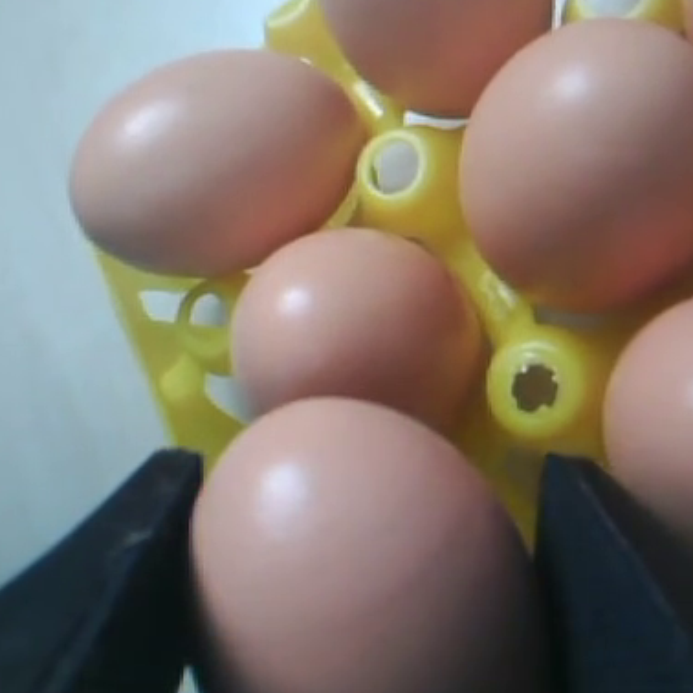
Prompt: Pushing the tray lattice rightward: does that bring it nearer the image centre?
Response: no

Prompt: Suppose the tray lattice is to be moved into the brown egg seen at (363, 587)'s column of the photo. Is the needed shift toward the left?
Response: yes

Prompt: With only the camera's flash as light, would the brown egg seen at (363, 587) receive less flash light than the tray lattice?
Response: no

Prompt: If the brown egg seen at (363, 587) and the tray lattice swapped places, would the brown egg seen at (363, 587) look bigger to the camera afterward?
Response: no

